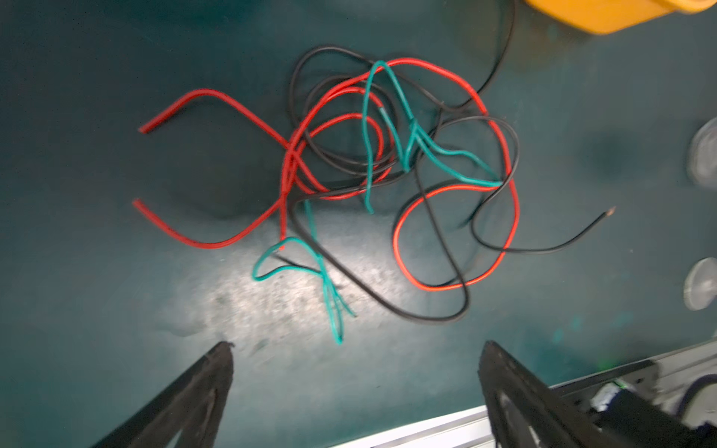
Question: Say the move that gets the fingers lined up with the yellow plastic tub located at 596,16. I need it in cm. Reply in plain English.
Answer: The horizontal and vertical correction to target the yellow plastic tub is 19.6 centimeters right and 13.1 centimeters up.

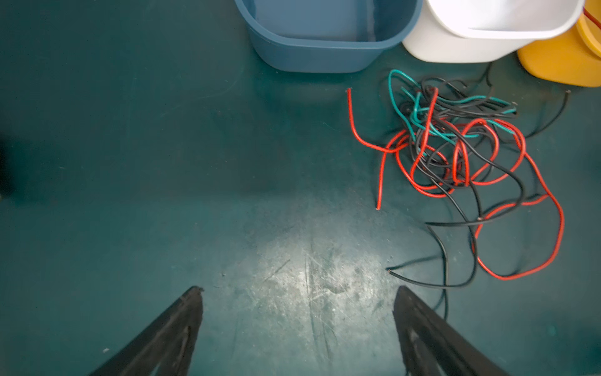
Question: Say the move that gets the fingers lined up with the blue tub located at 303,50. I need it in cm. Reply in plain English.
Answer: The horizontal and vertical correction to target the blue tub located at 303,50 is 0.9 centimeters right and 10.0 centimeters up.

